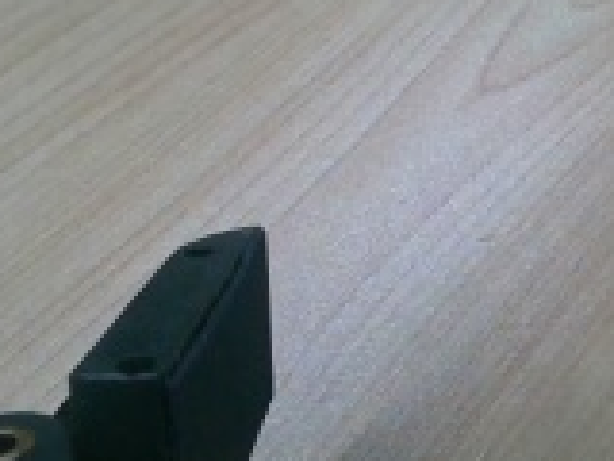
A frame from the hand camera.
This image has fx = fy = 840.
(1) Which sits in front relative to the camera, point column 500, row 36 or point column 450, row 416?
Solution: Point column 450, row 416
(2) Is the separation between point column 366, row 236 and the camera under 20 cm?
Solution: Yep
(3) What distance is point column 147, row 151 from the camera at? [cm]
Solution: 15.7 cm
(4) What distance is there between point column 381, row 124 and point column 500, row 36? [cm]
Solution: 3.3 cm
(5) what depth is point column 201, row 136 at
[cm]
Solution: 15.7 cm
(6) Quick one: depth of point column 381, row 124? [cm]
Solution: 15.5 cm
